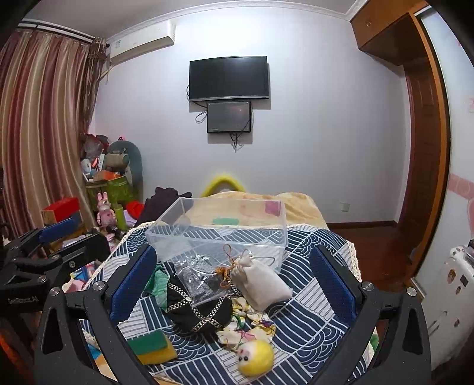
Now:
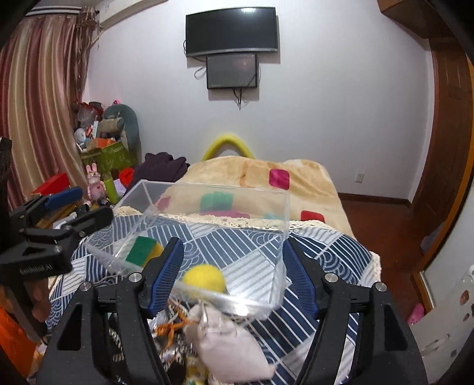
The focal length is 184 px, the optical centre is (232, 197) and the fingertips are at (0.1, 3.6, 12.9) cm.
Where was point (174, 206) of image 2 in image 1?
[197, 222]
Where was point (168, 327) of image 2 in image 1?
[223, 269]
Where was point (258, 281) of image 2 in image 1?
[270, 254]
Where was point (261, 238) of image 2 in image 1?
[267, 233]
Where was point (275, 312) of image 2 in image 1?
[281, 272]
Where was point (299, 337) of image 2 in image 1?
[299, 286]
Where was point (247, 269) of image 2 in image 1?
[261, 249]
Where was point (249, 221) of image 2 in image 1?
[257, 226]
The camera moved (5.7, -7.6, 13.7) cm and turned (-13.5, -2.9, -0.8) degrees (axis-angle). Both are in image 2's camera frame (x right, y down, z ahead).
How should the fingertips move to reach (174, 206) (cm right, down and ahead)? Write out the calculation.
In image 1: (197, 222)
Lens distortion: too large to triangulate
Estimated depth ≈ 31.9 cm
Right of the camera ≈ -10.4 cm
Down from the camera ≈ 1.7 cm
Offset = (right, down, depth) − fingertips = (-10.4, 1.7, 31.9) − (0.1, 3.6, 12.9) = (-10.5, -1.9, 19.0) cm
If I closed now, would that point be between the fingertips? no
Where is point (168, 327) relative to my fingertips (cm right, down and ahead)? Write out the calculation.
In image 1: (223, 269)
Lens distortion: too large to triangulate
Estimated depth ≈ 12.9 cm
Right of the camera ≈ -5.8 cm
Down from the camera ≈ 11.9 cm
Offset = (right, down, depth) − fingertips = (-5.8, 11.9, 12.9) − (0.1, 3.6, 12.9) = (-5.9, 8.3, 0.0) cm
If I closed now, would that point be between the fingertips? no
